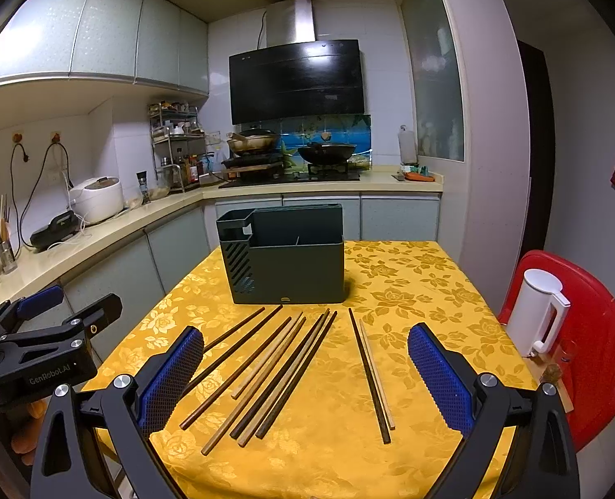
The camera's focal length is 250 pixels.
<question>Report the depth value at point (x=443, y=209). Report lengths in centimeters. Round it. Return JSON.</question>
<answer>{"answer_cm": 104}</answer>
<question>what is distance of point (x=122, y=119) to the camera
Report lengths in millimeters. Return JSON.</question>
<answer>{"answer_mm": 980}</answer>
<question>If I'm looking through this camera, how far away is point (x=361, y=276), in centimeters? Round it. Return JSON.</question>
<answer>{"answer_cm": 53}</answer>
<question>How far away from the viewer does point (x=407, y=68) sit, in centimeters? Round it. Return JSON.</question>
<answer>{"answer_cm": 127}</answer>
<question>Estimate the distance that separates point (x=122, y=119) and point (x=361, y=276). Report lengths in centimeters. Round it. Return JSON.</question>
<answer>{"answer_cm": 145}</answer>
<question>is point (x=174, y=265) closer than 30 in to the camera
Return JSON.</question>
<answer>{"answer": false}</answer>
